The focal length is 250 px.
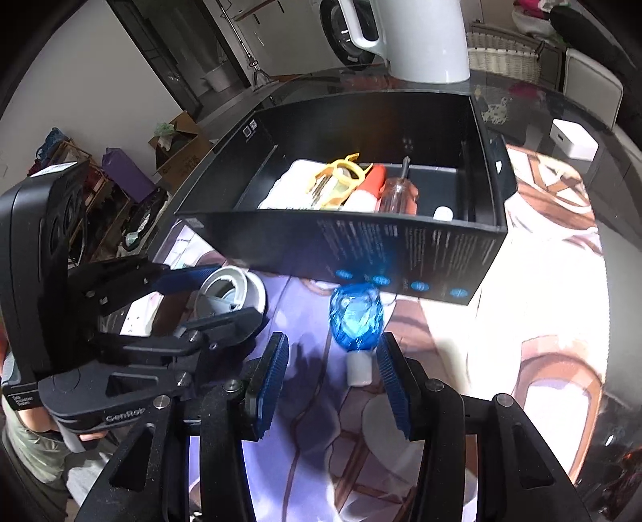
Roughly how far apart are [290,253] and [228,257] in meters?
0.07

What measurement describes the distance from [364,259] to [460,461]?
9.2cm

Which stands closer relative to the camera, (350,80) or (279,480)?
(279,480)

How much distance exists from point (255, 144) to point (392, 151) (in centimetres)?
11.5

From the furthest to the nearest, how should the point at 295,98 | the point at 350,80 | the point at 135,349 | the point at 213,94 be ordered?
the point at 213,94 → the point at 350,80 → the point at 295,98 → the point at 135,349

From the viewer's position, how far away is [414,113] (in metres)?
0.14

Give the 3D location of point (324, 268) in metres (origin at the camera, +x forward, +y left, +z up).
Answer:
(0.139, 0.004, 0.006)

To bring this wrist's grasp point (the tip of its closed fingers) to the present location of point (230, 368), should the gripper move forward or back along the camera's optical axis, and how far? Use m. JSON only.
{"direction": "forward", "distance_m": 0.023}

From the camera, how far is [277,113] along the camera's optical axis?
0.17 metres

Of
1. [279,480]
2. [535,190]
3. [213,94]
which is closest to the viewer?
[279,480]

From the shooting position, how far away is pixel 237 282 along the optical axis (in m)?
0.16

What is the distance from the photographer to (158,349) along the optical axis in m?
0.09

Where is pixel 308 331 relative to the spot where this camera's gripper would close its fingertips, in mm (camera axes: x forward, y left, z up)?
(20, 16, 4)

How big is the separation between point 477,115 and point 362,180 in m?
0.10

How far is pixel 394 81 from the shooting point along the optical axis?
0.29 meters

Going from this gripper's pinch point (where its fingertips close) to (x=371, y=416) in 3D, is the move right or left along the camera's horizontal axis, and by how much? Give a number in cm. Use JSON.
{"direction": "right", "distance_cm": 2.0}

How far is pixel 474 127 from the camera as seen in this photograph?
10.5 centimetres

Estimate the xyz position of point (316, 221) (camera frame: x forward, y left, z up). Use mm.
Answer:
(96, 6, 23)

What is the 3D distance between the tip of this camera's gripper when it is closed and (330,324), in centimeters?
1.4

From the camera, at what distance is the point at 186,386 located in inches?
3.29

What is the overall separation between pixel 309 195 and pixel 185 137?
4.687 feet

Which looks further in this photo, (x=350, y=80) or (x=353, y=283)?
(x=350, y=80)

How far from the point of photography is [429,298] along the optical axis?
132mm

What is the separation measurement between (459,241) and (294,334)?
11.1cm

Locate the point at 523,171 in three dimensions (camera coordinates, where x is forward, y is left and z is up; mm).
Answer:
(152, -167, 94)

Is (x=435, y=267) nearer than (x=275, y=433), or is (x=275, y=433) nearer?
(x=435, y=267)

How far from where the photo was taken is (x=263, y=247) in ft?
0.45
